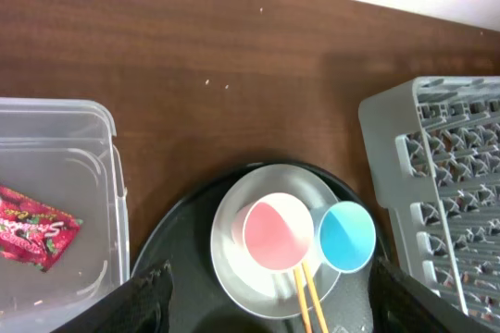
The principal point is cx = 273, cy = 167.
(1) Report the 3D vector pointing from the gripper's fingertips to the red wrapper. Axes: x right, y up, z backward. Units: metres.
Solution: [-0.225, -0.026, -0.179]
